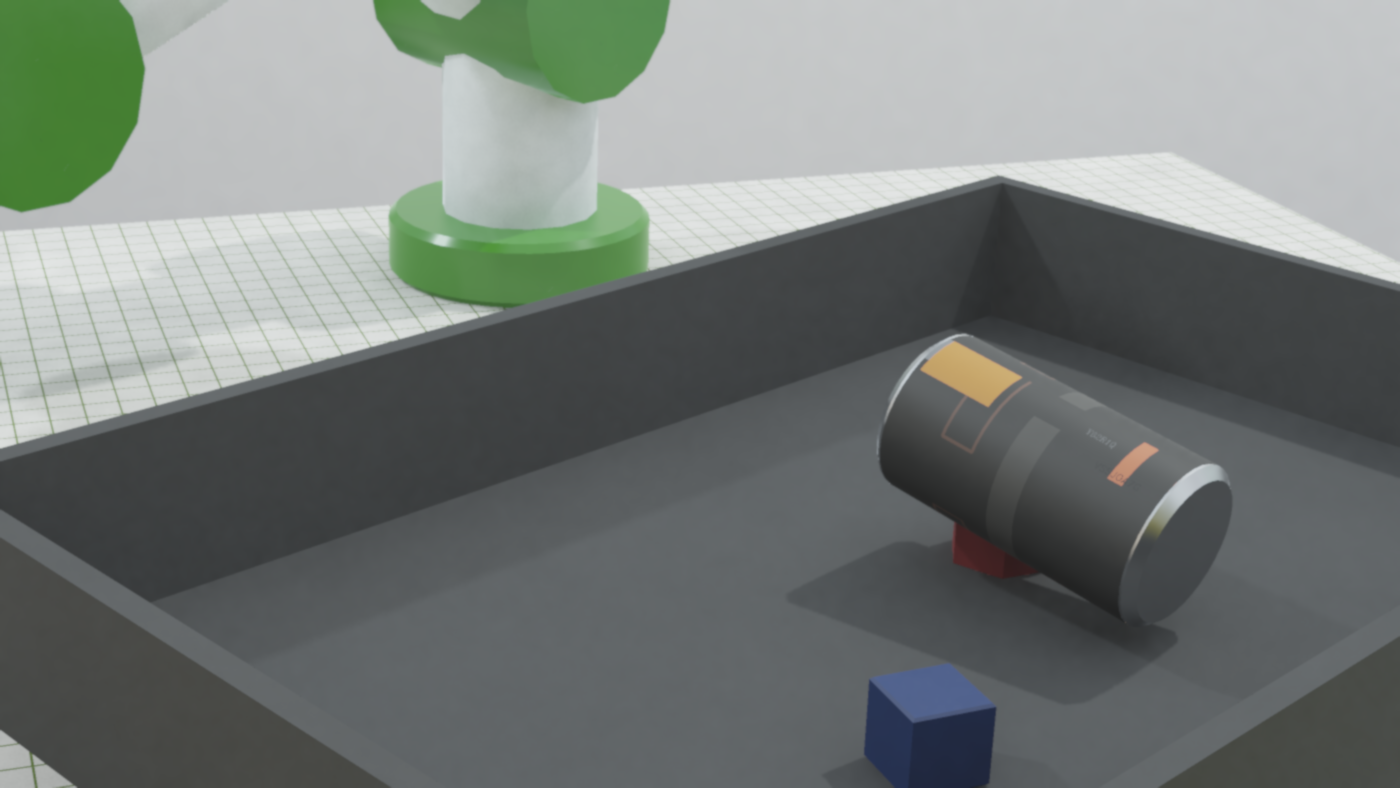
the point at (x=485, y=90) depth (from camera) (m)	1.135
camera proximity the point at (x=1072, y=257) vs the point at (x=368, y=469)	point at (x=368, y=469)
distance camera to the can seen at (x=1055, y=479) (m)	0.791
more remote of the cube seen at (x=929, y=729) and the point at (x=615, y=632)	point at (x=615, y=632)
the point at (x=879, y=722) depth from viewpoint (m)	0.717
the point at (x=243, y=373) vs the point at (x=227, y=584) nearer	point at (x=227, y=584)
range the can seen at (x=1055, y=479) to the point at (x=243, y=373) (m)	0.431
